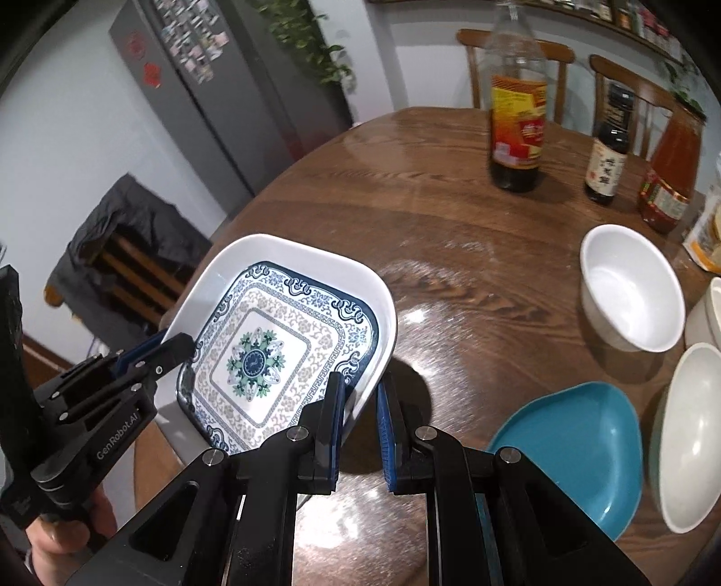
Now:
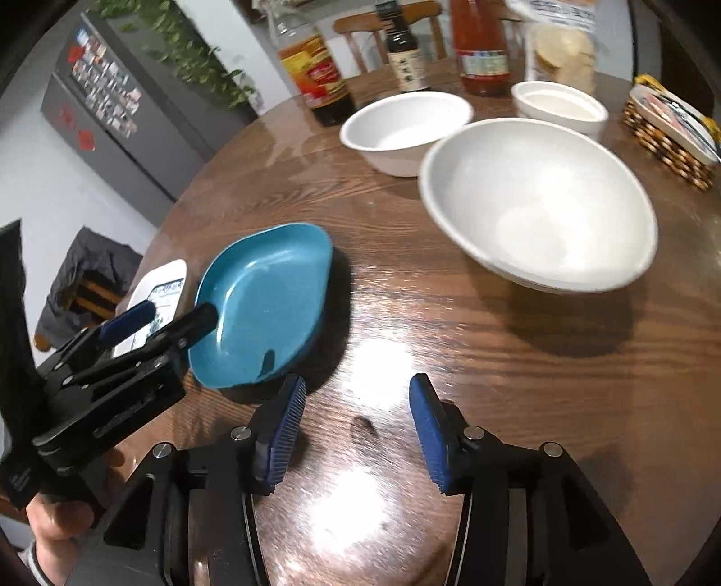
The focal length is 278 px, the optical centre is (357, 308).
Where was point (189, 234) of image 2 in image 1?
hidden
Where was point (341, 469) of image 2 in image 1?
out of view
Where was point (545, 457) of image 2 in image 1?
on the gripper
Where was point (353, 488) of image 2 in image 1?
out of view
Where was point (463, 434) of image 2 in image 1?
on the gripper
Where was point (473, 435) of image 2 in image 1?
on the gripper
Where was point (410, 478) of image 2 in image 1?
out of view
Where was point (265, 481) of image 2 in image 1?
on the gripper
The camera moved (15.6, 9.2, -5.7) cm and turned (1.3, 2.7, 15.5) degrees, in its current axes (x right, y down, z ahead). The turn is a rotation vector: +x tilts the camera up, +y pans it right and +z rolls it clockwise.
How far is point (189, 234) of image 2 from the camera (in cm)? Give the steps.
Match in image 1: hidden, so can't triangulate
Estimated depth ≈ 34.3 cm
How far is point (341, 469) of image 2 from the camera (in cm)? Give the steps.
Match in image 1: out of view, so can't triangulate
Estimated depth ≈ 14.2 cm
